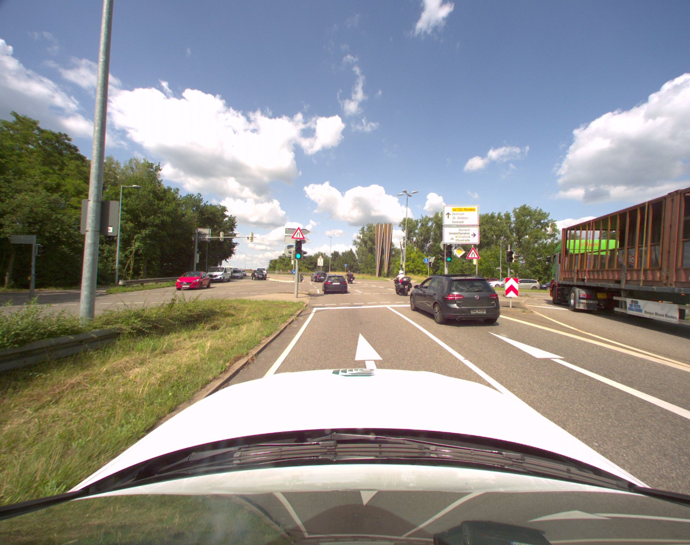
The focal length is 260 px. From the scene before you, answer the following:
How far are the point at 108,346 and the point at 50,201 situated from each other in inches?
828

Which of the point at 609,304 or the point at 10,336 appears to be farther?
the point at 609,304

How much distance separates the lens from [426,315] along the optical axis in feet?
30.2

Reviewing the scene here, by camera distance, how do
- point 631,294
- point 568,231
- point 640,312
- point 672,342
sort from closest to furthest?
point 672,342, point 640,312, point 631,294, point 568,231

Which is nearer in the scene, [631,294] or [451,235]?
[631,294]

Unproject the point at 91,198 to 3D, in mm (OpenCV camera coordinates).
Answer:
(-4320, -1202, 4311)

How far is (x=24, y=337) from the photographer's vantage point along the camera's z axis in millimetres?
3160

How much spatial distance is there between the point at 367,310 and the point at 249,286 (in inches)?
724

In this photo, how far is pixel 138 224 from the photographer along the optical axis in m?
26.7

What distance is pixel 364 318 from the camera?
8.63 meters

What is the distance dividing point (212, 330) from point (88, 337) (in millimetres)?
2278

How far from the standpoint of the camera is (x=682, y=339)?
627cm

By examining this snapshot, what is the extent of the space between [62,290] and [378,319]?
901 inches

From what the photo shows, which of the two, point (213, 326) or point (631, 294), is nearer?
point (213, 326)

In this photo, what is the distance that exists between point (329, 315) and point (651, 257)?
33.0ft

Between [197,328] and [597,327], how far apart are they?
1063 cm

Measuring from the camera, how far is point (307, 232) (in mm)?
15945

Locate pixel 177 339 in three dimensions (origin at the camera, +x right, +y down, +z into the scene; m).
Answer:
(-3.40, 1.34, 5.09)

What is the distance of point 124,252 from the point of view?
2538 centimetres

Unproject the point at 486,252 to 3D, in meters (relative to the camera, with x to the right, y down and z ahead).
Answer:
(41.67, -5.50, 78.73)

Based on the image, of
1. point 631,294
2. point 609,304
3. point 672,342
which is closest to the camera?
point 672,342

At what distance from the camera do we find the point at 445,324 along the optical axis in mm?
7281

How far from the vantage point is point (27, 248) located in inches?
674
